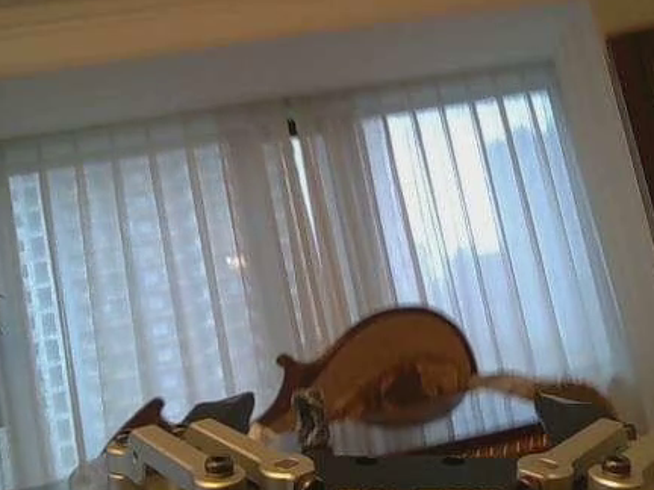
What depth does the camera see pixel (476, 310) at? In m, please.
About 3.08m
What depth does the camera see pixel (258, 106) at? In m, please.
About 3.24m
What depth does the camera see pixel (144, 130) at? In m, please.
About 3.18m
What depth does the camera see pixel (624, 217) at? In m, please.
About 2.40m
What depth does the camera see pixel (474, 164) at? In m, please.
About 3.21m
